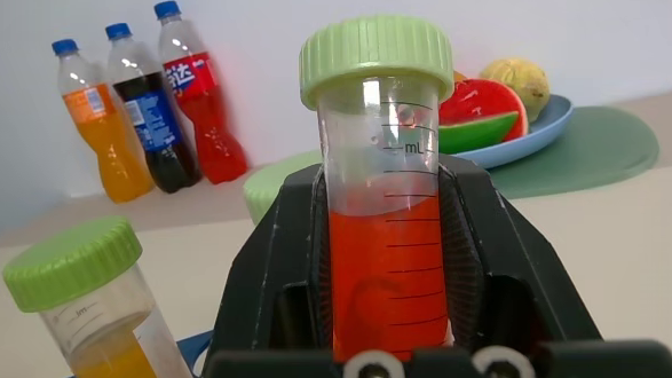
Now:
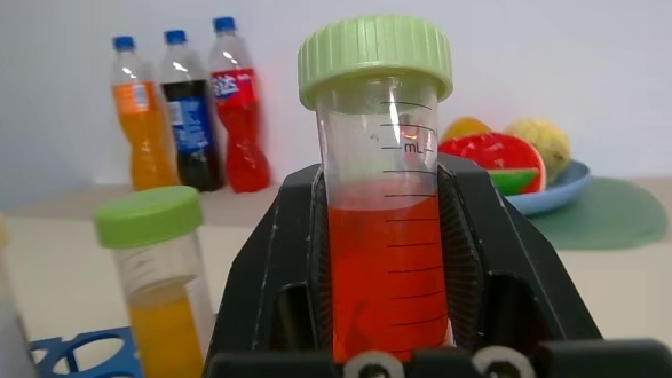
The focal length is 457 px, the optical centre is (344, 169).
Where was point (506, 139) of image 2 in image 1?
[481, 84]
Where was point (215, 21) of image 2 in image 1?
[157, 7]
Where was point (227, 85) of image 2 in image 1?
[182, 74]
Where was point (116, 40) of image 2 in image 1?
[56, 46]
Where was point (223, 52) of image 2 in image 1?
[172, 39]
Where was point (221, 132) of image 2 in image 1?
[186, 124]
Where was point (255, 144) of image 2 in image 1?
[225, 131]
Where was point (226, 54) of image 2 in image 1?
[175, 41]
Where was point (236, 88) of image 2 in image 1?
[193, 76]
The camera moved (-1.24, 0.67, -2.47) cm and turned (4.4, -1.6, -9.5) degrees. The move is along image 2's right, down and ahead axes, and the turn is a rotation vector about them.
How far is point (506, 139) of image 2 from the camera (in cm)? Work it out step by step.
Same point in image 1: (481, 84)
Lens distortion: small
Without the rotation = (481, 84) rotated by (-4.4, 1.6, 9.5) degrees = (503, 144)
Disparity in y = 144 - 139 = 5 px, too small to triangulate
Estimated depth ≈ 47.0 cm
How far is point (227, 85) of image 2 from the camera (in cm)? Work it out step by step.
Same point in image 1: (182, 74)
Lens distortion: small
Without the rotation = (182, 74) rotated by (-4.4, 1.6, 9.5) degrees = (213, 87)
Disparity in x = 213 - 227 = -14 px
Pixels from centre = 213 - 344 = -131 px
Depth = (focal length × move right - pixels from centre × move ahead) / disparity = (457 × (-1.24) - (-131) × (-2.47)) / (-14) = (-566.68 - 323.57) / (-14) = -890.25 / (-14) = 63.6 cm
